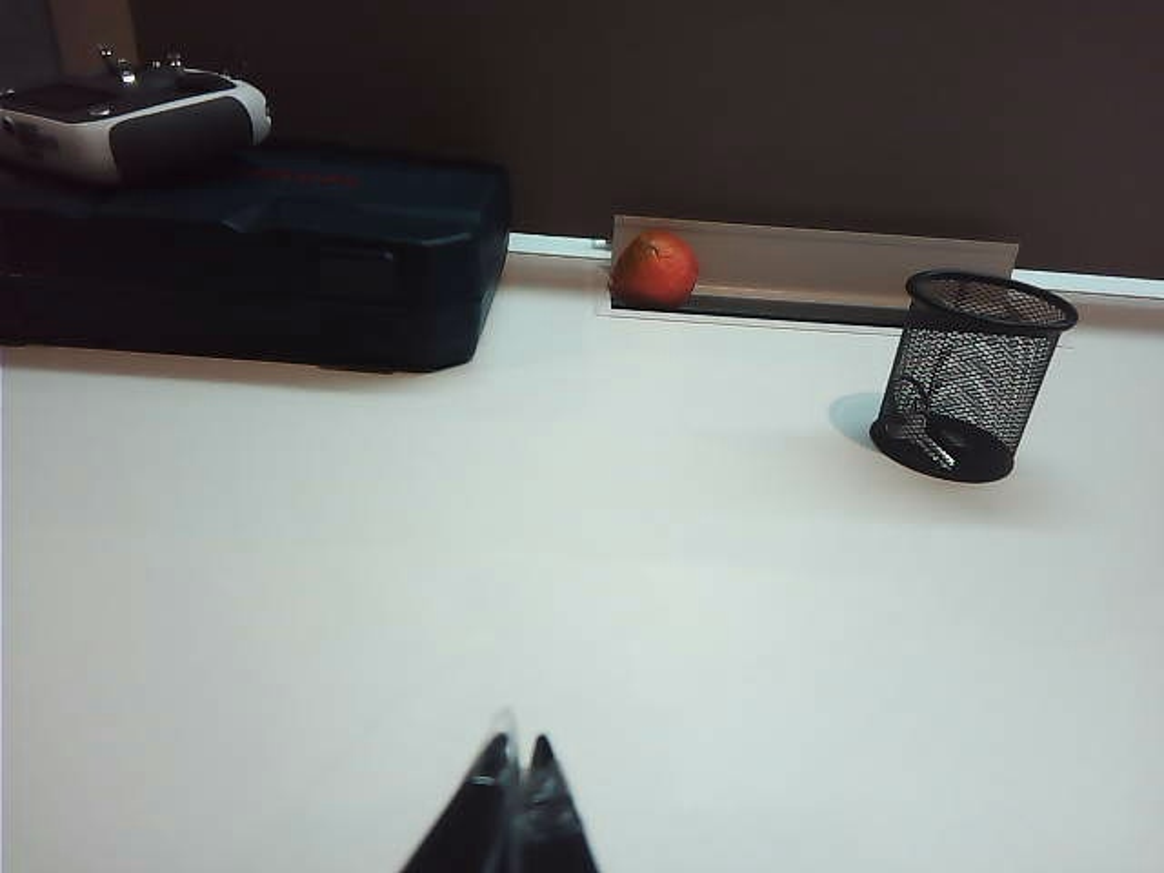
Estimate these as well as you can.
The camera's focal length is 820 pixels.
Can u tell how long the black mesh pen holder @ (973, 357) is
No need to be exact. 12 centimetres.
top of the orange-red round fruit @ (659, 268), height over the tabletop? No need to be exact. 5 centimetres.
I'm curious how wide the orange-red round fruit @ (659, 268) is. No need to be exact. 6 centimetres.
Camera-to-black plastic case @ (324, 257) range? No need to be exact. 50 centimetres.
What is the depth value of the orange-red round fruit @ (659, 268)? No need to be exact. 68 centimetres.
